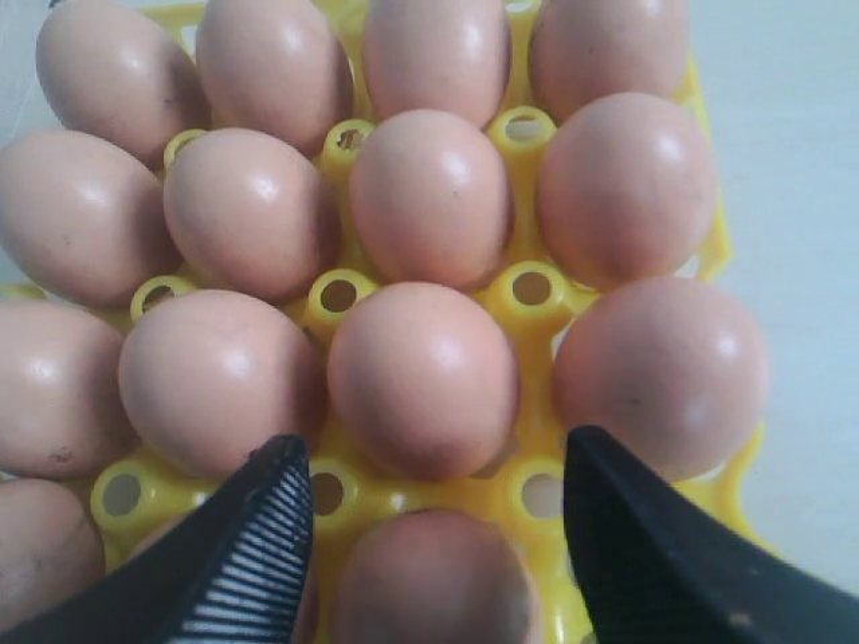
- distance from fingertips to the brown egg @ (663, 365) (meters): 0.047
